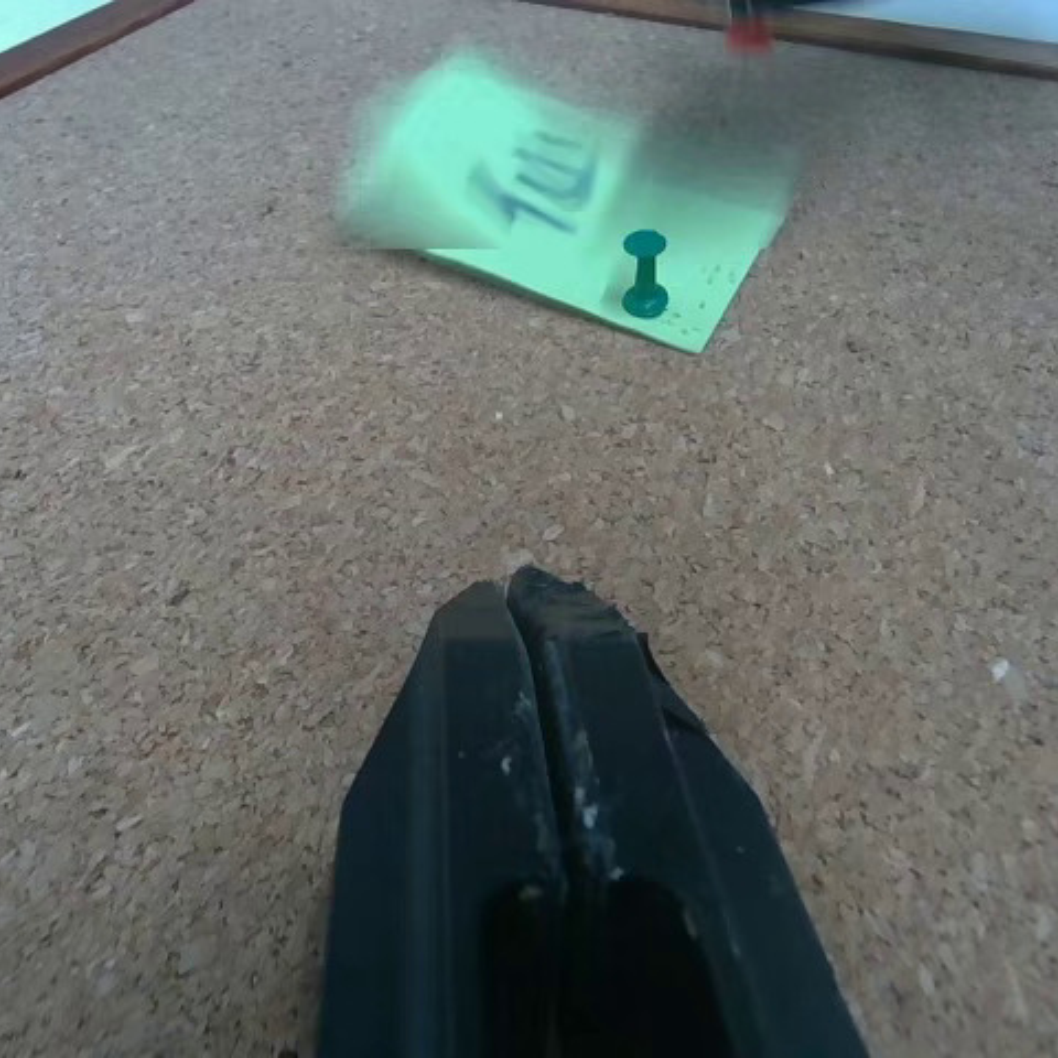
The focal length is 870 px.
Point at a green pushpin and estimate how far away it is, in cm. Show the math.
Location: (644, 303)
Edges: (644, 230), (644, 318)
Span in pixels = 318 - 230 = 88 px
True span: about 1.4 cm
Depth = focal length * true span / span in pixels = 870 * 1.4 / 88 = 13.8 cm
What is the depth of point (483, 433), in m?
0.131
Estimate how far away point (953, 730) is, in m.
0.097
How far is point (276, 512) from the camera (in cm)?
12.1
